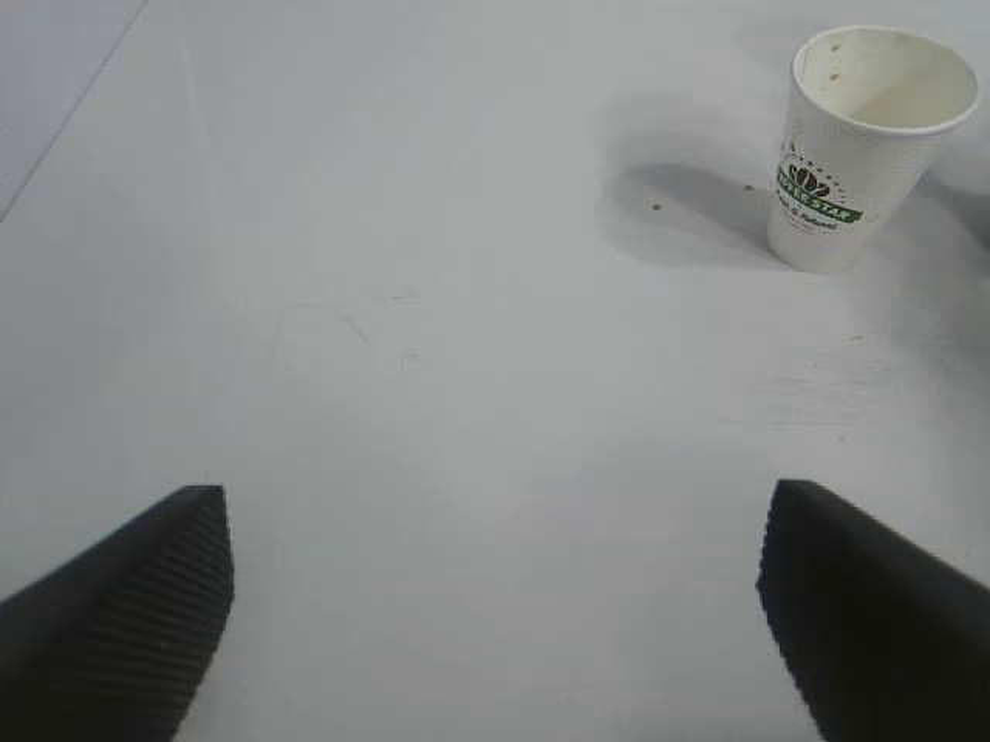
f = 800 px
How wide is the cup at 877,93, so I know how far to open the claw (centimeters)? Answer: Measured across, the cup at 877,93 comes to 7.6 centimeters.
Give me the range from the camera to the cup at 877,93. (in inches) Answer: The cup at 877,93 is at a depth of 16.8 inches.
